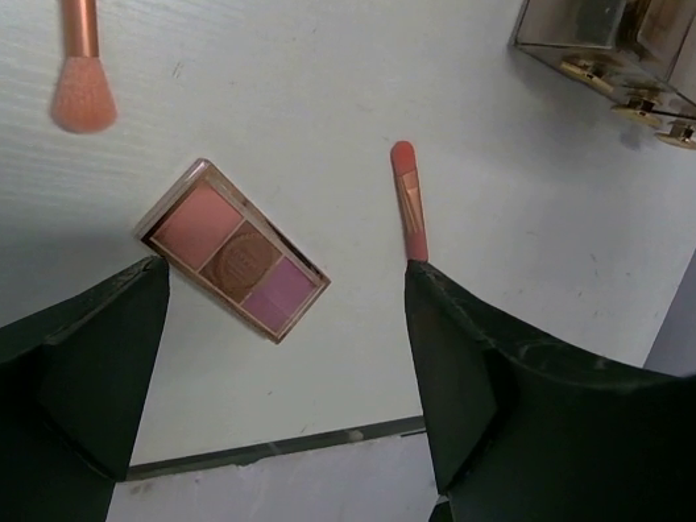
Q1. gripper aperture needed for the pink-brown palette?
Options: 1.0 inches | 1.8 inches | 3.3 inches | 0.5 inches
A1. 1.8 inches

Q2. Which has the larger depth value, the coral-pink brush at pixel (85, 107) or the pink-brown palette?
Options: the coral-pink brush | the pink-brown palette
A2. the pink-brown palette

